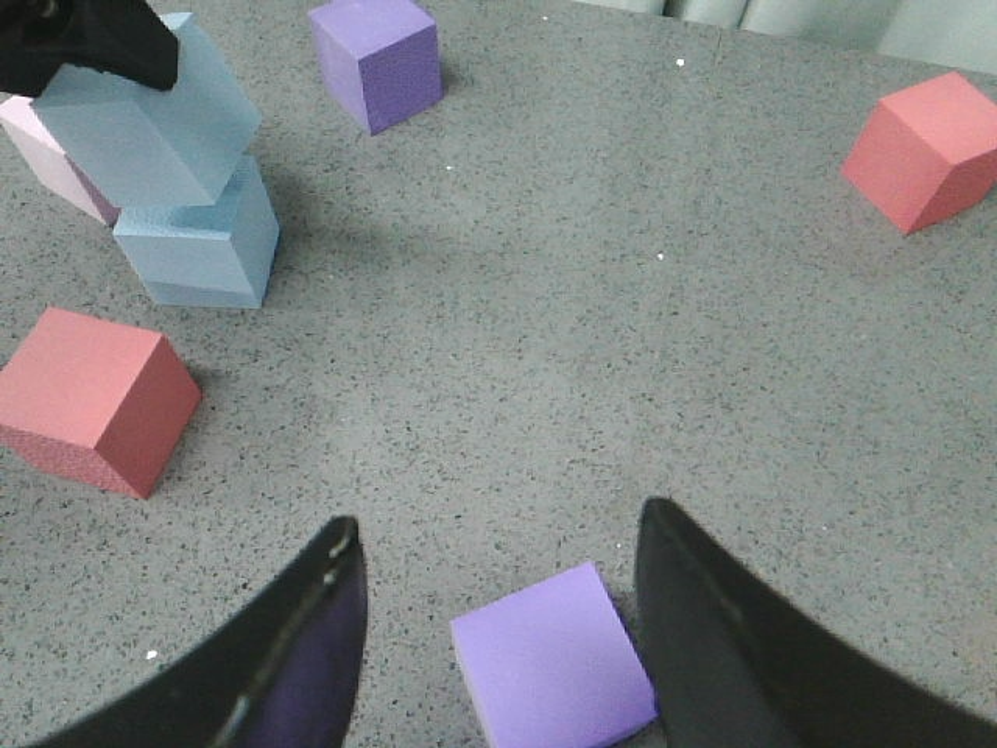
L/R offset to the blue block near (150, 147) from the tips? 0.152 m left
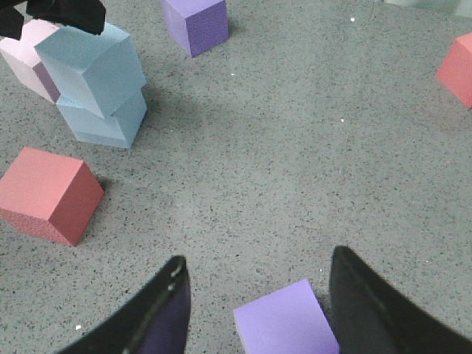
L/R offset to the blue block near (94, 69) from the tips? 0.142 m left
